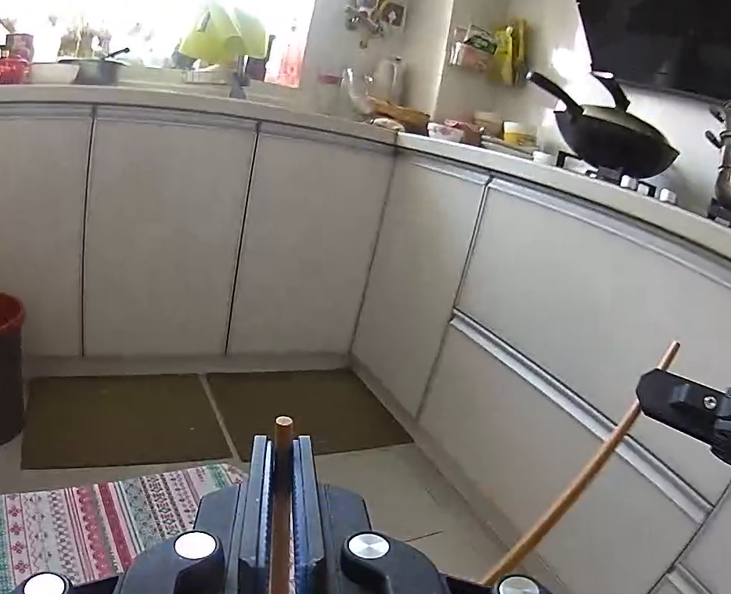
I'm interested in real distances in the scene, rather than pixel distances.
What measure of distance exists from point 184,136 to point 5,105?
0.451 meters

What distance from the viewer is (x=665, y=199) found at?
32.31 inches

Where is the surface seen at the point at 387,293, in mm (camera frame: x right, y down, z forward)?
(64, -12, 1391)

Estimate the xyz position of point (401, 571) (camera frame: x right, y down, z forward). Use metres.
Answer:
(0.008, 0.046, 0.072)

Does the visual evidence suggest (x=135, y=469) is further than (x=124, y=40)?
No

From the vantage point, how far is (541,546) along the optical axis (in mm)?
856

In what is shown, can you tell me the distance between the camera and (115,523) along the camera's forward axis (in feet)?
1.606

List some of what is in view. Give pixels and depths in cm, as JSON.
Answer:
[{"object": "wok", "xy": [610, 135], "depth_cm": 95.4}, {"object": "patterned cloth", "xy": [12, 559], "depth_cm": 38.1}]

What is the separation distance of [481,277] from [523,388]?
266 mm

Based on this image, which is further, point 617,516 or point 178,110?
point 178,110

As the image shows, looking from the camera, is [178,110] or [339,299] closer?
[178,110]

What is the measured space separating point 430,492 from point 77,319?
1011 mm

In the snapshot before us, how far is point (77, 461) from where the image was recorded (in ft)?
2.925

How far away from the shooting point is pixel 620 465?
73.0 centimetres

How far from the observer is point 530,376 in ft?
3.081

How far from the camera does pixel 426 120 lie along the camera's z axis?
1.550m

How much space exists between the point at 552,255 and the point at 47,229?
113.1cm

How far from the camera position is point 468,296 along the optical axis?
1109mm
